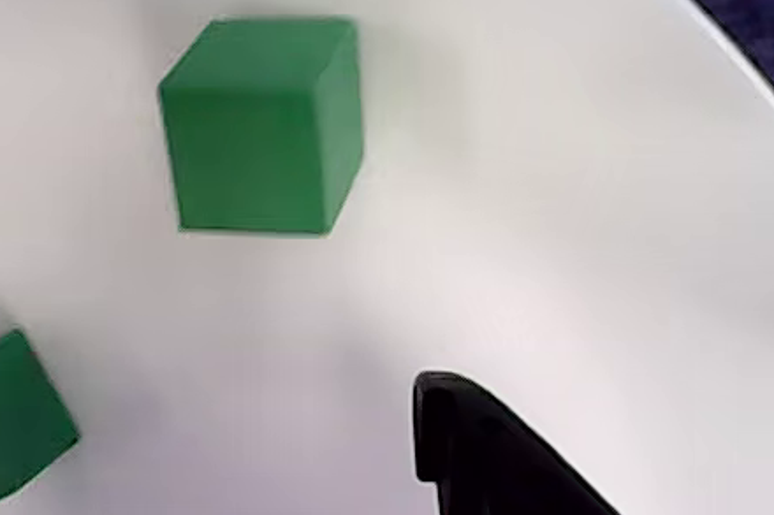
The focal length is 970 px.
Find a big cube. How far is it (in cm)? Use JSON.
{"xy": [261, 122], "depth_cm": 11.7}
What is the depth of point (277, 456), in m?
0.153
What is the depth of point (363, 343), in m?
0.146
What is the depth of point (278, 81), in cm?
11.5
